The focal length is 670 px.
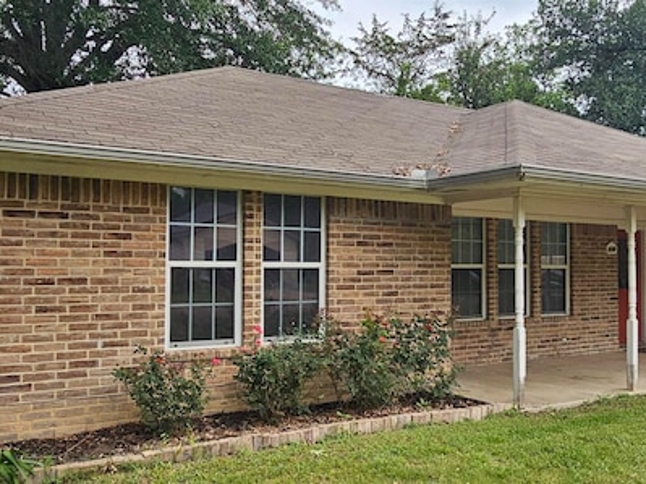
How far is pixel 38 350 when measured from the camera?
5.92 m

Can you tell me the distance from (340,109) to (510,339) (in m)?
4.36

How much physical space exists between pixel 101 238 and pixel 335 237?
7.98 ft

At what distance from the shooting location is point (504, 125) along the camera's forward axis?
909cm

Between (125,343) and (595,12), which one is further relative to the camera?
(595,12)

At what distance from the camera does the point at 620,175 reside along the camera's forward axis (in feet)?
23.4

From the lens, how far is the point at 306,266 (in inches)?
289

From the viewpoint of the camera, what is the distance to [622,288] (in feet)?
38.2

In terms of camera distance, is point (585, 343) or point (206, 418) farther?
point (585, 343)

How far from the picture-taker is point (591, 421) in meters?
6.46

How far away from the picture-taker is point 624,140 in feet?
32.8

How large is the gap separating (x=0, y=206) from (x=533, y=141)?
18.5ft

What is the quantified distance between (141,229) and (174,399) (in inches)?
63.1

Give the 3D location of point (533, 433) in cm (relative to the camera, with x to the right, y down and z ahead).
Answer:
(195, 177, 608)

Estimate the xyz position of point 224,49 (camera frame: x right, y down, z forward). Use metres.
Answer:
(-2.59, -5.11, 18.09)

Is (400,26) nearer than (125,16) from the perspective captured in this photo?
No

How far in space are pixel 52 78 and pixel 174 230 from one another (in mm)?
13238

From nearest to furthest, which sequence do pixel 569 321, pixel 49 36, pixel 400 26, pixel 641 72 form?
pixel 569 321
pixel 49 36
pixel 641 72
pixel 400 26

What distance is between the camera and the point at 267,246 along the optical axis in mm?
7110

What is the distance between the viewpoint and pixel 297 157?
6929 millimetres

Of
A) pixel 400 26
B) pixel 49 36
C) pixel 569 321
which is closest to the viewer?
pixel 569 321

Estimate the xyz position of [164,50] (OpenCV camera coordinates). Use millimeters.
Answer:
(-3870, -4691, 16873)

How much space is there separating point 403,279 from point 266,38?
12.0 meters
